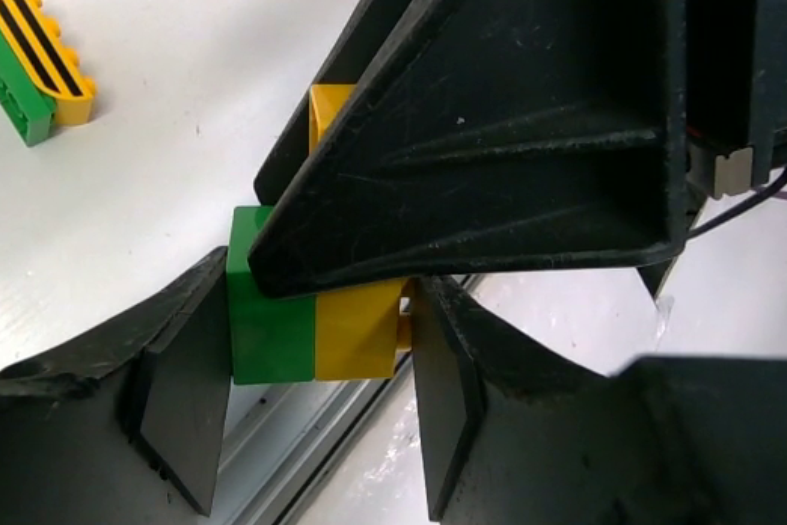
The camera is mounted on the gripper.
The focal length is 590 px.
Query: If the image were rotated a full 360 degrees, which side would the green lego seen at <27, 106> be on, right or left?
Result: left
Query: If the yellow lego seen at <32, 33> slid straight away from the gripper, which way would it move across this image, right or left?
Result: left
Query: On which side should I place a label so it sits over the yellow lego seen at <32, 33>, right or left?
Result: left
